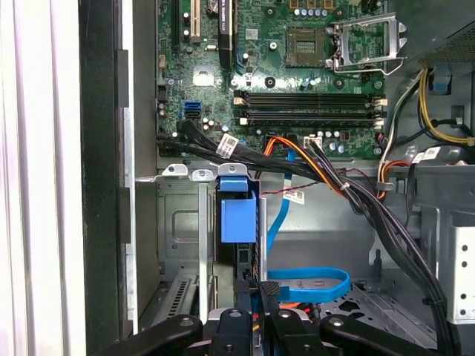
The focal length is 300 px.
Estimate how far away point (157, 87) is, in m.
0.306
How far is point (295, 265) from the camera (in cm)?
34.3
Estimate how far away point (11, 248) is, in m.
0.333
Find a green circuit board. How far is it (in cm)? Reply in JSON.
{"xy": [190, 73], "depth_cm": 31.3}
